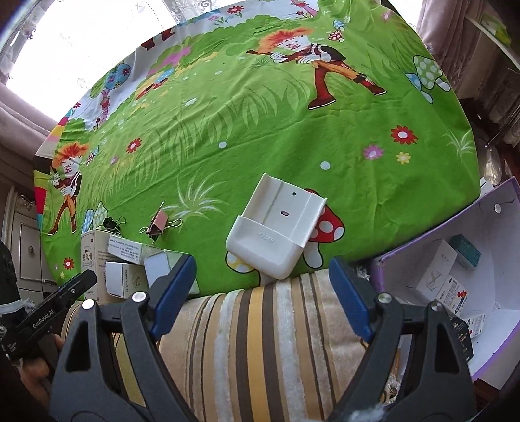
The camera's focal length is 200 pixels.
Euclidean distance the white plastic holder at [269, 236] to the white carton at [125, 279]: 0.164 m
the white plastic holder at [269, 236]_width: 0.062 m
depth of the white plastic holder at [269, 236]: 0.159 m
